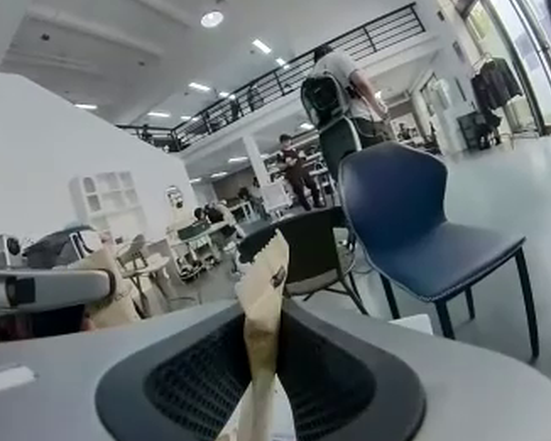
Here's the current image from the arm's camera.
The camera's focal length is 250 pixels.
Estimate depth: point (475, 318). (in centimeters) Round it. 91 centimeters
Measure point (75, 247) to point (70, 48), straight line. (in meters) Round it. 5.49 meters
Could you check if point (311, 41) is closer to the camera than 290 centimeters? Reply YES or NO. NO
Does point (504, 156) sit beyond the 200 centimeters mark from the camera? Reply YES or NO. YES
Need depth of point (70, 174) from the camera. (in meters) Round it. 2.76 meters
